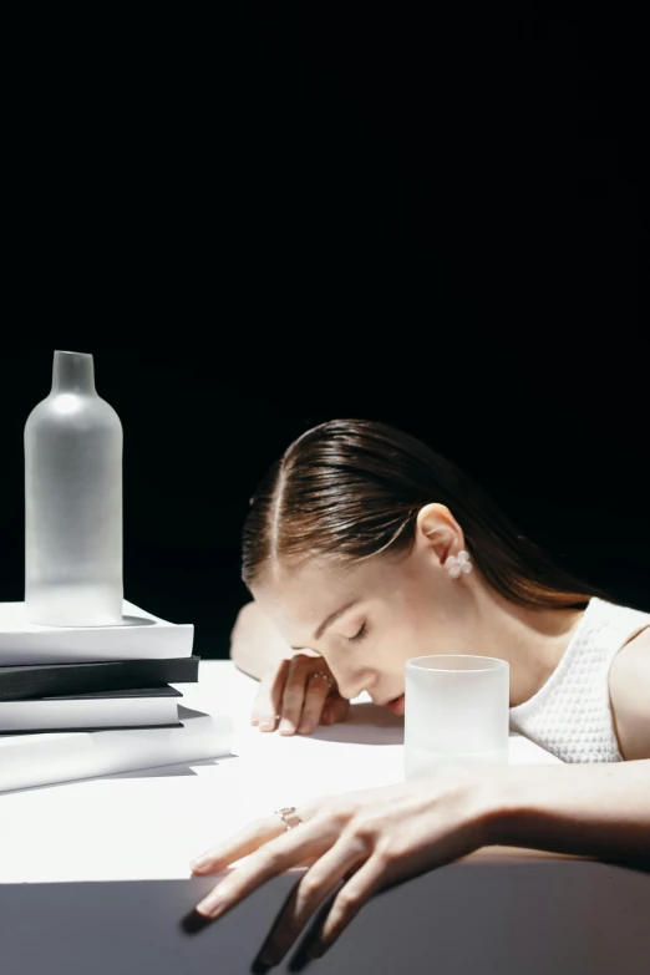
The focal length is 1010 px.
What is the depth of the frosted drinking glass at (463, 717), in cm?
110.5
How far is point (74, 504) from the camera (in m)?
1.236
